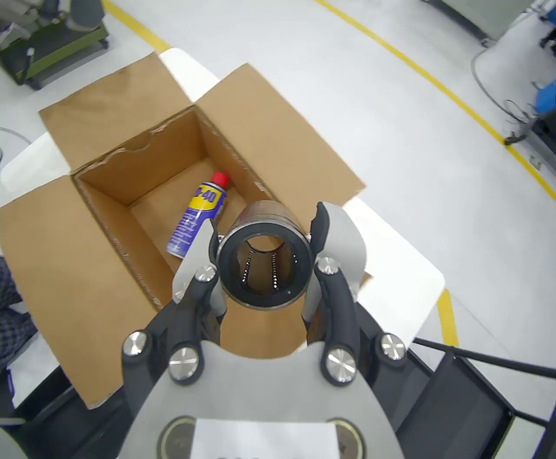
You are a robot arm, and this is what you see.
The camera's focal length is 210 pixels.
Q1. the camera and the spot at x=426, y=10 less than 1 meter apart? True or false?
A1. false

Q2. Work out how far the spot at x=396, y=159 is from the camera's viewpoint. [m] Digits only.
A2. 1.390

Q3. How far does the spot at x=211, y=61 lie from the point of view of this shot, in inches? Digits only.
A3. 56.1

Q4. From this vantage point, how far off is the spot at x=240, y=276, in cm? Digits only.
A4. 10.9

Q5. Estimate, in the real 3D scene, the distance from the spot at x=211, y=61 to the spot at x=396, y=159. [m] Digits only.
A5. 1.480

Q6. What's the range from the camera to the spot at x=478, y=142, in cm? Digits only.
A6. 152.2

